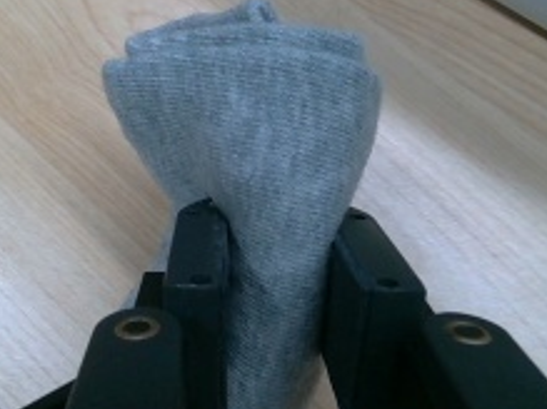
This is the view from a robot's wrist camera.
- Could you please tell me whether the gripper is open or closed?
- The gripper is partly closed, with its two black fingers on either side of the fabric.
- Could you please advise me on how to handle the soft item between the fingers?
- Please hold it gently but firmly so that it keeps its folds and does not slip out.
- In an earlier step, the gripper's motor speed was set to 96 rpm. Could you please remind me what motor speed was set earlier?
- It was 96 rpm.
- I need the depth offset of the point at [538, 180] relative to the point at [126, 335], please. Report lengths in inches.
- 3.0 inches
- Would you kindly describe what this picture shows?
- The picture shows a folded piece of grey knitted fabric between two black gripper fingers, above a light wood-grain surface.
